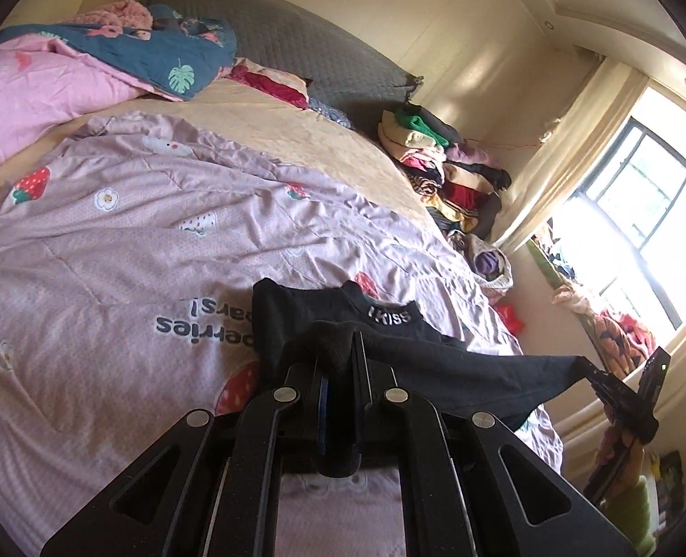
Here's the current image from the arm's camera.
* **pixel of the pink strawberry quilt:** 112,267
